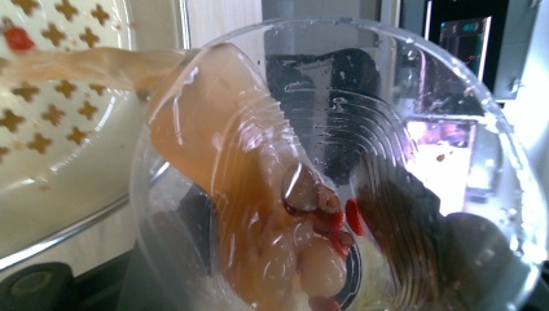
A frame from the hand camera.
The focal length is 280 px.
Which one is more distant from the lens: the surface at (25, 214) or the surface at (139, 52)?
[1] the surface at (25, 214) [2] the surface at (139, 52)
2
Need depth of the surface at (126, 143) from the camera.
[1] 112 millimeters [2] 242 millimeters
1
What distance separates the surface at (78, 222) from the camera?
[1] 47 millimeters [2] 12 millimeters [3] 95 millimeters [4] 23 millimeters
3
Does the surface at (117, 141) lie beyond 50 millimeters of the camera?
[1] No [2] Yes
2
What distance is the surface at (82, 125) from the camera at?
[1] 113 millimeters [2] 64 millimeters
1
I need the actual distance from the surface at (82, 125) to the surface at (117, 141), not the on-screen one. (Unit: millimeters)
16 millimeters.
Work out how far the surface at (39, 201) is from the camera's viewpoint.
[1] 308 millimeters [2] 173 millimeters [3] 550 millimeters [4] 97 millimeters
4
